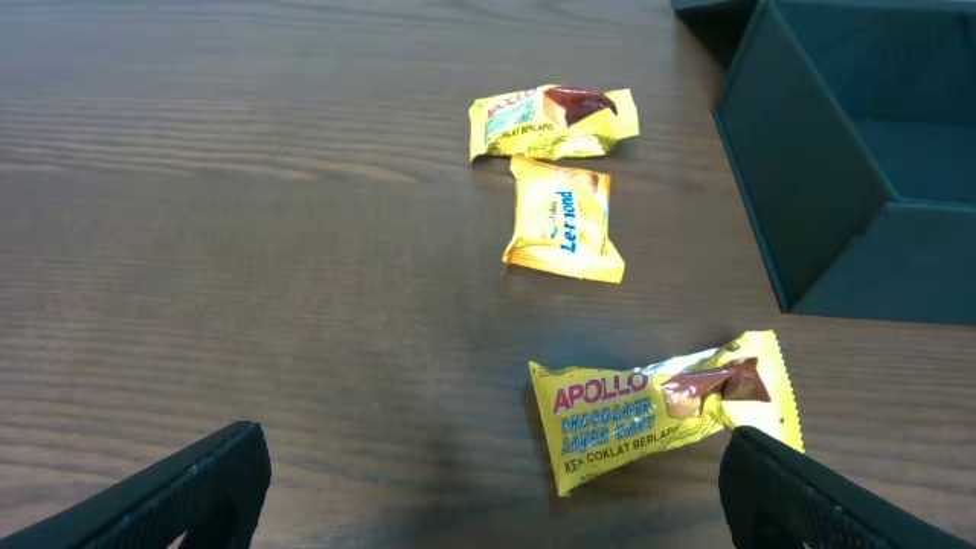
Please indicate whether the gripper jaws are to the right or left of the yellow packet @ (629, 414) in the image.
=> left
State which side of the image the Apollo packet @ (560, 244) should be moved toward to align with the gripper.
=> left
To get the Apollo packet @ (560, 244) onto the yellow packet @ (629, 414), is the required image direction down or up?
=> down
